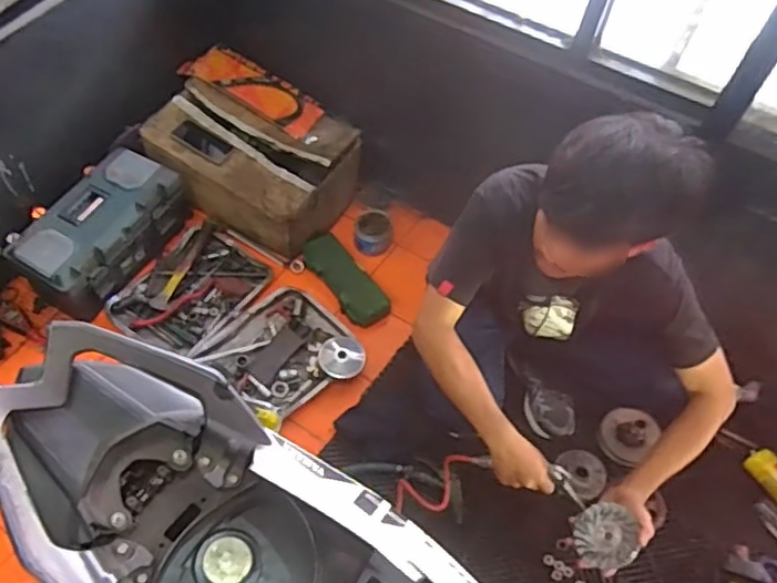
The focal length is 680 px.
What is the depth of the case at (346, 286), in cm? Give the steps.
Endpoints: (309, 240), (381, 321)
Real size ≈ 28.7 cm
Apparent size = sqrt((381 - 309)^2 + (321 - 240)^2) = 108 px
Depth = focal length * real size / apparent size = 680 * 28.7 / 108 = 180.7 cm
